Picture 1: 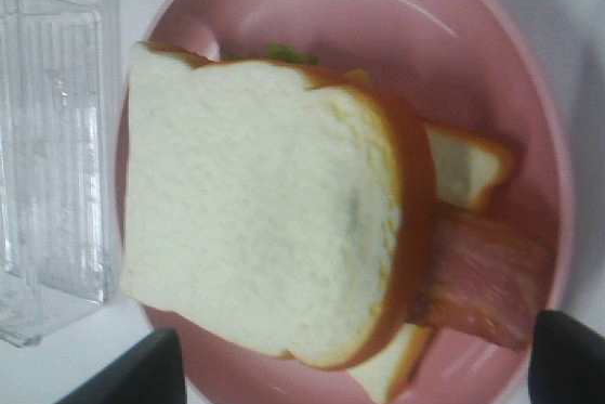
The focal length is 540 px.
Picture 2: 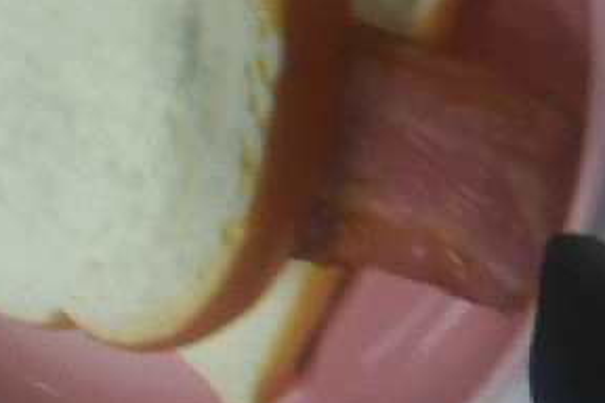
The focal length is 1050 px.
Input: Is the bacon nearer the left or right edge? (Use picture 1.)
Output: Right.
